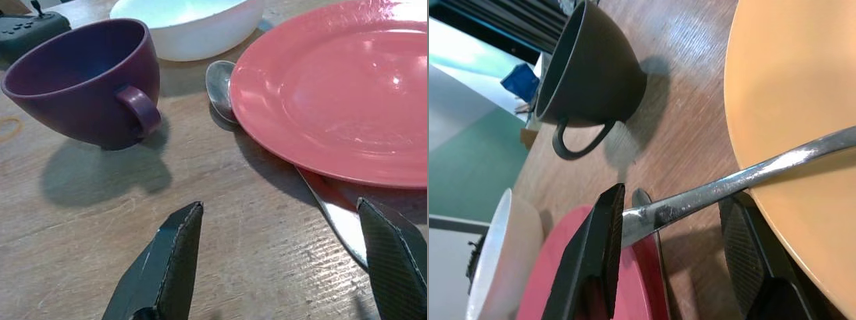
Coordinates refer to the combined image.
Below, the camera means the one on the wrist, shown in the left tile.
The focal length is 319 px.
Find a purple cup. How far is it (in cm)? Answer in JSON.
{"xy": [85, 84], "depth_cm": 17.6}
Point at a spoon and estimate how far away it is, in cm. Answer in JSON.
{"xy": [222, 88], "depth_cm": 23.9}
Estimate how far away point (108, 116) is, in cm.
19.6
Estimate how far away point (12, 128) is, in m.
0.30
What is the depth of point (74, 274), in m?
0.17
